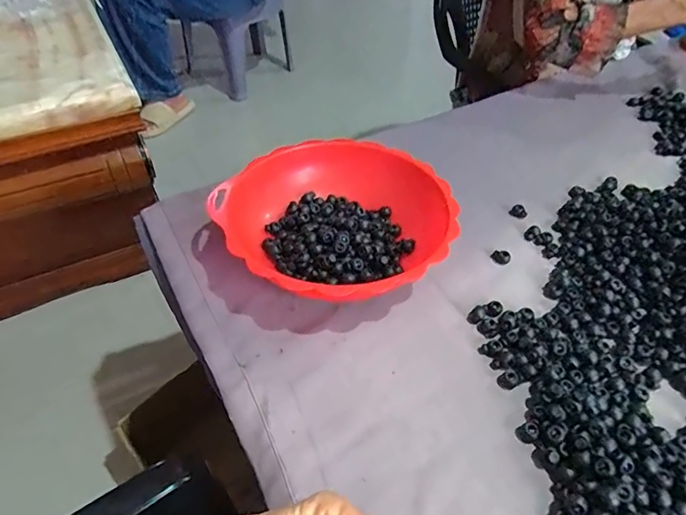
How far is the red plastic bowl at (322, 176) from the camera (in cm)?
53.5
